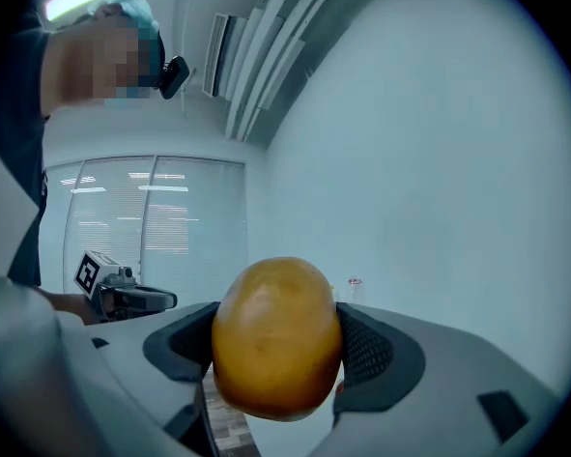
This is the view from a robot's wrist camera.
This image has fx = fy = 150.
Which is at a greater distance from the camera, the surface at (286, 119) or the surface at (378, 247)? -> the surface at (286, 119)
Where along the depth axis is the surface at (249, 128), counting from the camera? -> 1.71 meters, roughly.
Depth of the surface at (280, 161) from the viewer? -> I'd say 1.55 meters.
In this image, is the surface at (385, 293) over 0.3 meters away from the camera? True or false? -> true
